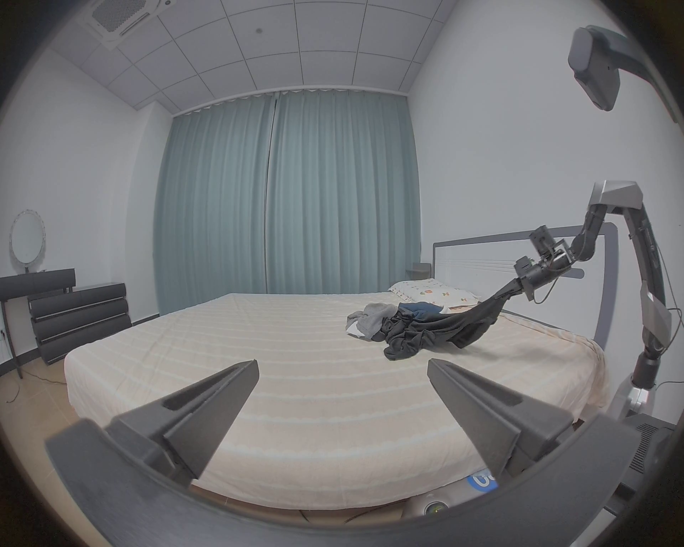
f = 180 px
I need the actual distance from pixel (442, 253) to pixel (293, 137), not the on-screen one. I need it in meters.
That's roughly 1.98 m.
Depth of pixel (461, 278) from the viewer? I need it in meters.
Roughly 1.24 m.
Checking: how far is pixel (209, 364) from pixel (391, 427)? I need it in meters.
Close to 0.54 m.
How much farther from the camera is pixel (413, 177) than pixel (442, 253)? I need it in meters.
Pixel (413, 177) is farther by 0.40 m.
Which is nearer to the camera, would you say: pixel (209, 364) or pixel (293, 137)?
Pixel (209, 364) sits closer.
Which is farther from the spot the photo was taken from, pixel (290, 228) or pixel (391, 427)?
My answer is pixel (290, 228).
